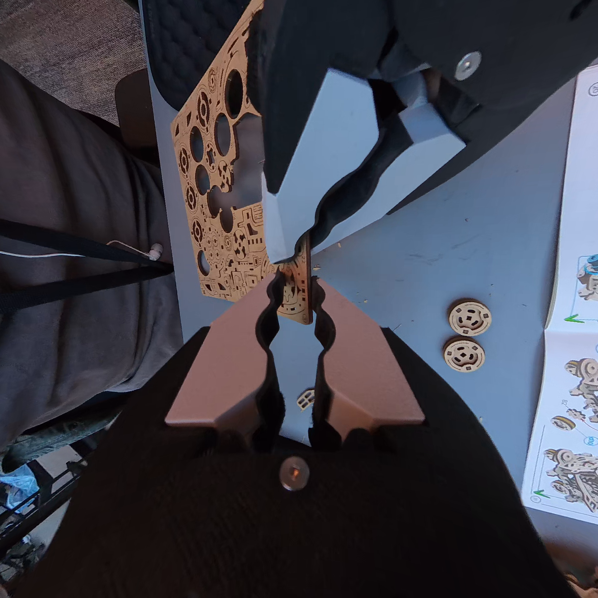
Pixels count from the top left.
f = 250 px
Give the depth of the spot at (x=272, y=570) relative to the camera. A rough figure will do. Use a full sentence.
From where the picture was taken, the spot at (x=272, y=570) is about 4 cm away.
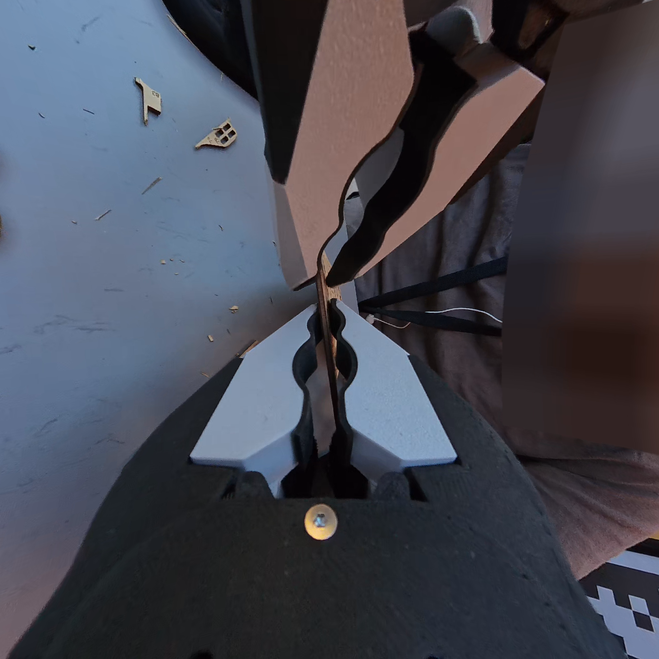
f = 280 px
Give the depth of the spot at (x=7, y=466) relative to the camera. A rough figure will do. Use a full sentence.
From where the picture was taken, the spot at (x=7, y=466) is about 11 cm away.
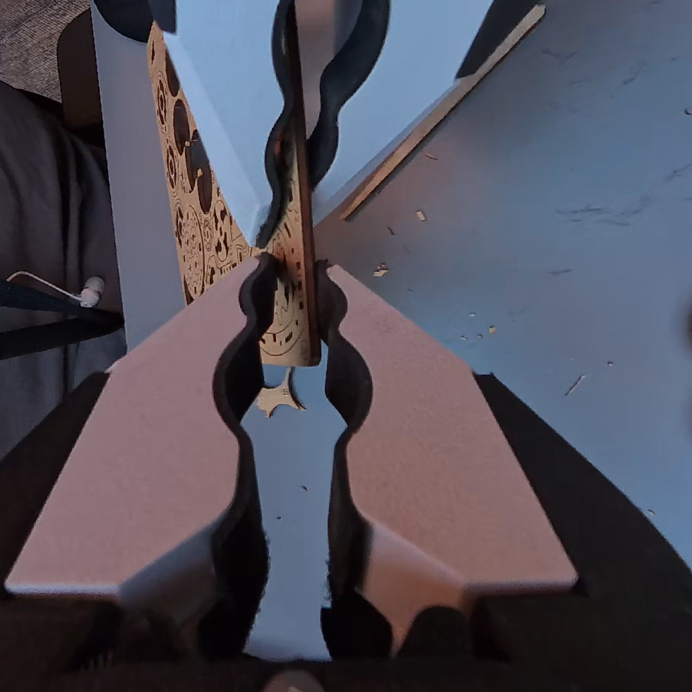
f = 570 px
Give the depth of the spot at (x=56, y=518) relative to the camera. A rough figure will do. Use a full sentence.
From where the picture was taken, the spot at (x=56, y=518) is about 7 cm away.
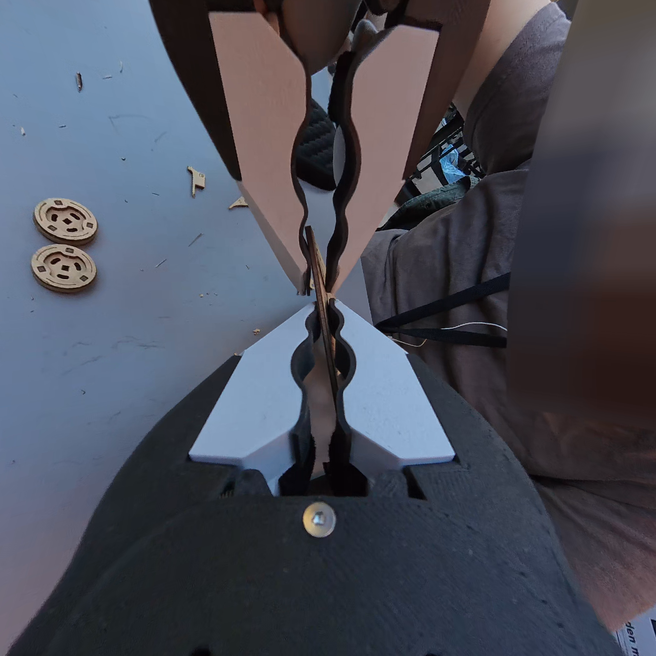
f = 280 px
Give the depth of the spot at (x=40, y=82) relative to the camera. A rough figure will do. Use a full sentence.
From where the picture was taken, the spot at (x=40, y=82) is about 17 cm away.
